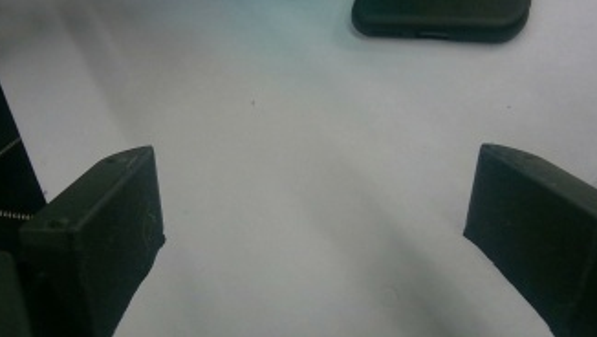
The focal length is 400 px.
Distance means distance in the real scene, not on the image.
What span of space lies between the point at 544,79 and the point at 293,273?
0.420 feet

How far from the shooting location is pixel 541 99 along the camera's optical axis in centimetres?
16.0

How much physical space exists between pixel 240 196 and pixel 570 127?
0.133m

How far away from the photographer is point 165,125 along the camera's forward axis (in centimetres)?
20.7

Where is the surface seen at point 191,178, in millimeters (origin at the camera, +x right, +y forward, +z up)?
(-51, 187, -5)

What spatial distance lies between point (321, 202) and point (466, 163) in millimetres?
58

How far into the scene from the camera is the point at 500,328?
0.128 metres

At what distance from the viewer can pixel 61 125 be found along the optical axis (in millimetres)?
229

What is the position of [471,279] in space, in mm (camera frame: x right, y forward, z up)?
(59, 137, -38)

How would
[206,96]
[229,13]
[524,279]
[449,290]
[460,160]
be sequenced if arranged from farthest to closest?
[229,13]
[206,96]
[460,160]
[449,290]
[524,279]

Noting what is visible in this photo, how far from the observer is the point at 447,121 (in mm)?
166

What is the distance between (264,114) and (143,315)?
0.342 feet

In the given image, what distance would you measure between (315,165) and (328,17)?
8.8 centimetres

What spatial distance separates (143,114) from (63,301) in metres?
0.163

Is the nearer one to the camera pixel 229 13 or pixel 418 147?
pixel 418 147

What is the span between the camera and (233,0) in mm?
239

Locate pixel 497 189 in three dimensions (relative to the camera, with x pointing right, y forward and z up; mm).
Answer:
(44, 90, -5)

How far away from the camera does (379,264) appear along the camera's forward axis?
0.147 meters

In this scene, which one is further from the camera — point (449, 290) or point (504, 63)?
point (504, 63)

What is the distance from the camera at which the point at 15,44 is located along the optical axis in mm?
283

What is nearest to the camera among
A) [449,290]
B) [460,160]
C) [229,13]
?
[449,290]

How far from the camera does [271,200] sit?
6.72 inches
